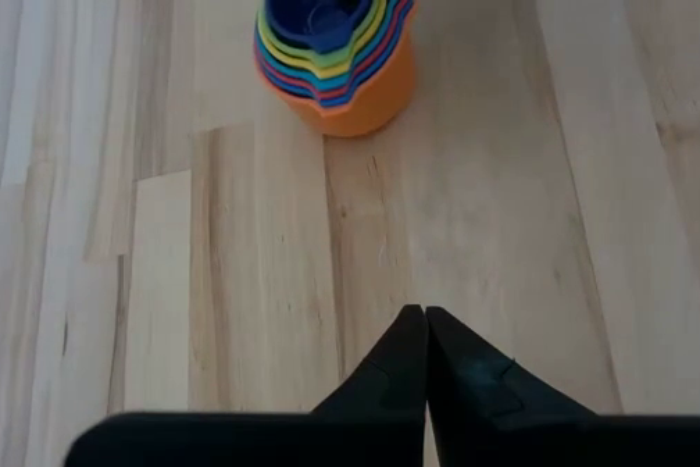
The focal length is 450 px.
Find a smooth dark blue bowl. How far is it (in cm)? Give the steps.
Pixel: (314, 25)
Edge pixels: (271, 27), (356, 27)
Size in the image = 356 − 271 = 85 px
Physical size ≈ 4.1 cm
Depth = focal length × physical size ÷ size in the image = 450 × 4.1 ÷ 85 = 21.7 cm
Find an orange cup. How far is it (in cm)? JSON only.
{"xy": [354, 118], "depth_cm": 24.2}
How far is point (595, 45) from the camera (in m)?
0.256
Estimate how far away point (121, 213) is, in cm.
29.9
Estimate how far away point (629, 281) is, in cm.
22.3
